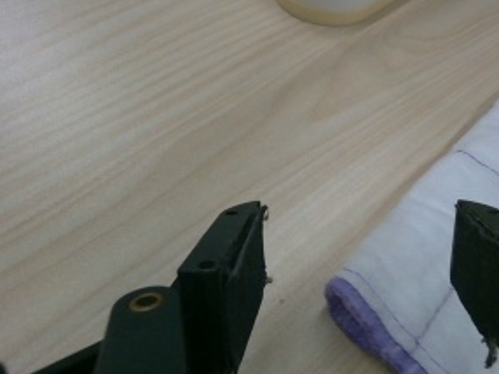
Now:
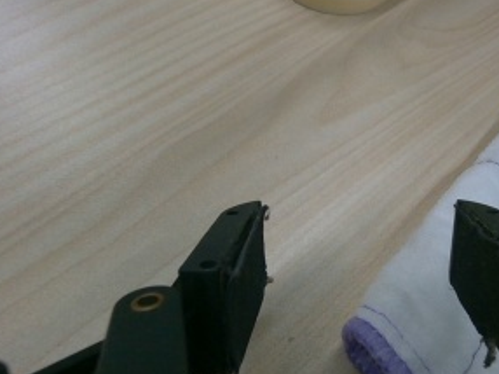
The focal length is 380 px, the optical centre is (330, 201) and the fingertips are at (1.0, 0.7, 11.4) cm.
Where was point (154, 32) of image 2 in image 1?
[166, 42]
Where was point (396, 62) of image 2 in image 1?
[381, 66]
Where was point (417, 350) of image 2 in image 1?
[401, 320]
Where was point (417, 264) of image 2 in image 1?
[392, 236]
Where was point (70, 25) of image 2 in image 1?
[94, 36]
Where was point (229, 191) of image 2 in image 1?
[229, 177]
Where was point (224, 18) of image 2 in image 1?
[228, 29]
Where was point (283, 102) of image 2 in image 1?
[279, 101]
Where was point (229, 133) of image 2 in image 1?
[231, 128]
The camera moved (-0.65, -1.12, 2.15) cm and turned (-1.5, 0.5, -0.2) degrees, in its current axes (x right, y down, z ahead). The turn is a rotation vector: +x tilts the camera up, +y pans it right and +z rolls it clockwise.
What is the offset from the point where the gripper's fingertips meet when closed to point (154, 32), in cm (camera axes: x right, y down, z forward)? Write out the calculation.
Same point in image 1: (166, 42)
Lens distortion: small
Corrected for the turn = (166, 42) rotated by (1.5, -0.5, 0.2) degrees = (161, 29)
Parallax in x = 161 - 154 = 7 px, too small to triangulate
Depth: about 17.5 cm
Right of the camera = (x - centre x) * depth / focal length = (154 - 330) * 17.5 / 380 = -8.1 cm
Down from the camera = (y - centre y) * depth / focal length = (32 - 201) * 17.5 / 380 = -7.8 cm
From the fingertips = (right, down, depth) - fingertips = (-8.1, -7.8, 17.5) - (1.0, 0.7, 11.4) = (-9.1, -8.5, 6.1) cm
Would the fingertips close on that exact spot? no
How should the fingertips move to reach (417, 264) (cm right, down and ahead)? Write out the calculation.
Same point in image 1: (392, 236)
Lens distortion: small
Corrected for the turn = (392, 236) rotated by (1.5, -0.5, 0.2) degrees = (388, 226)
Parallax in y = 226 - 264 = -38 px
Pixels from centre = 226 - 201 = 25 px
Depth = (focal length * move down - pixels from centre * move ahead) / parallax = (380 * (-1.12) - 25 * 2.15) / (-38) = (-425.6 - 53.75) / (-38) = -479.35 / (-38) = 12.6 cm
Right of the camera = (x - centre x) * depth / focal length = (417 - 330) * 12.6 / 380 = 2.9 cm
Down from the camera = (y - centre y) * depth / focal length = (264 - 201) * 12.6 / 380 = 2.1 cm
From the fingertips = (right, down, depth) - fingertips = (2.9, 2.1, 12.6) - (1.0, 0.7, 11.4) = (1.9, 1.4, 1.2) cm
Would the fingertips close on that exact spot? maybe
